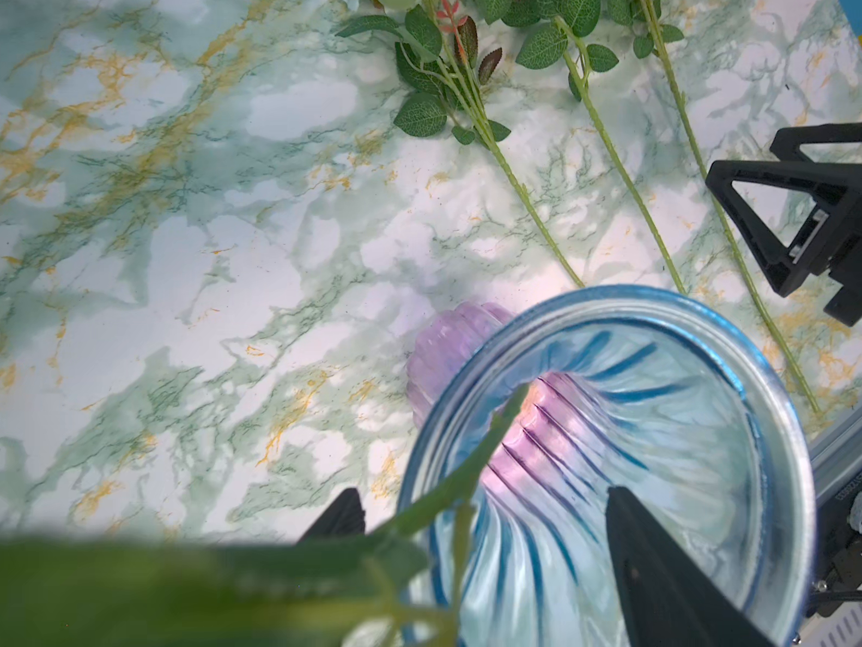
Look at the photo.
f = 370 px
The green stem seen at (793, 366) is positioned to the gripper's right.
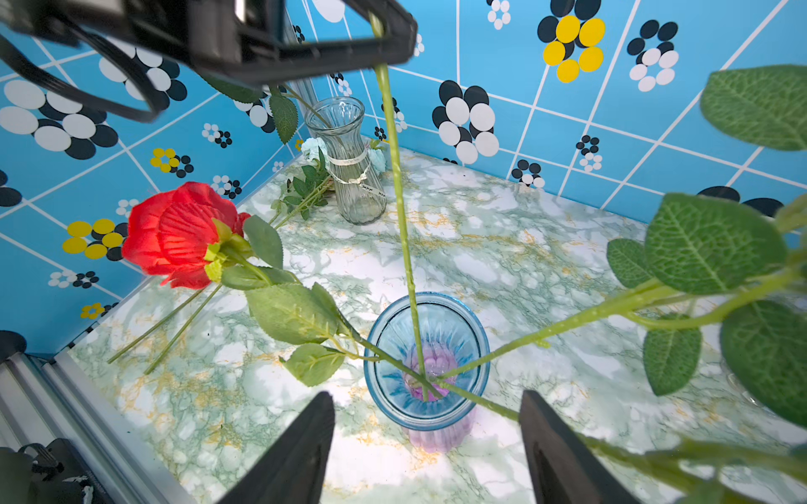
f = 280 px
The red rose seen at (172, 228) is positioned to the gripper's left.
